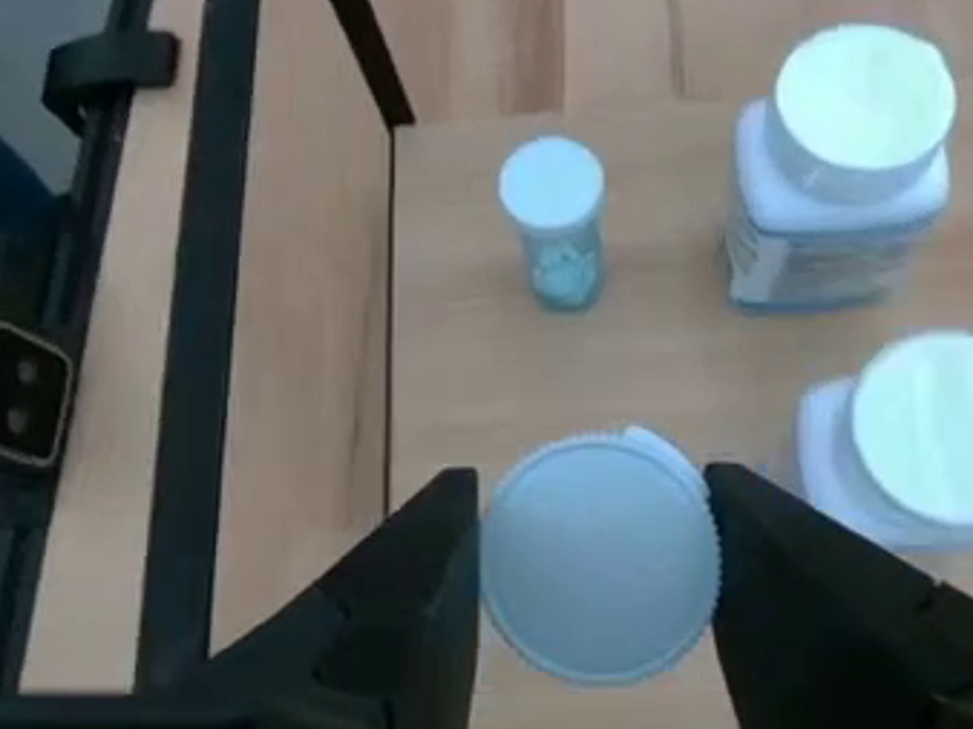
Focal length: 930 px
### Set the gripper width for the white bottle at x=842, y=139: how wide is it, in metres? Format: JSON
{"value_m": 0.050}

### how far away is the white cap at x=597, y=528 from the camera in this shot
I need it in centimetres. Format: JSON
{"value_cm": 9.9}

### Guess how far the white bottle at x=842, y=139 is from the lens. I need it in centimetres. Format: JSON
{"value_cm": 20.4}

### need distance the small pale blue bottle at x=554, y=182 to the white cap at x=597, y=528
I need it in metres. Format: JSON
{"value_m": 0.149}

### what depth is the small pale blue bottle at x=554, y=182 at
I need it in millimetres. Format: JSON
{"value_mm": 235}

